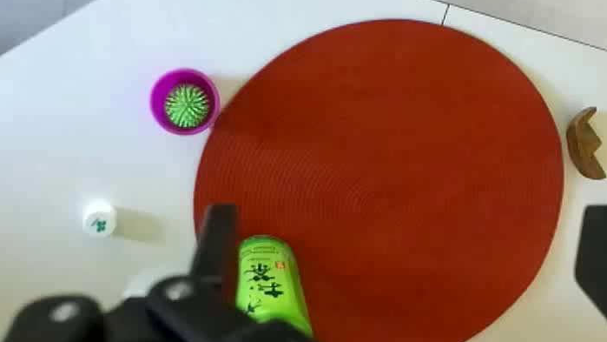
Q1. I want to know how far the spot at pixel (207, 233) is from the camera.
(A) 42.8 centimetres
(B) 24.7 centimetres
(C) 14.3 centimetres
A1. (C) 14.3 centimetres

Q2. Camera-to-red mat at (378, 174) range?
(A) 128.7 centimetres
(B) 61.4 centimetres
(C) 269.7 centimetres
(D) 565.5 centimetres
A2. (B) 61.4 centimetres

Q3. Pick the nearer of the spot at pixel (0, 18) and the spot at pixel (274, 197).
(A) the spot at pixel (0, 18)
(B) the spot at pixel (274, 197)
A3. (B) the spot at pixel (274, 197)

Q4. Tell me the distance from the camera to the pink cup at (158, 105).
(A) 37.3 centimetres
(B) 25.5 centimetres
(C) 54.7 centimetres
A4. (C) 54.7 centimetres

Q5. How much distance separates the camera from the spot at pixel (384, 245)?
(A) 22.6 centimetres
(B) 32.0 centimetres
(C) 45.2 centimetres
(D) 64.0 centimetres
A5. (D) 64.0 centimetres

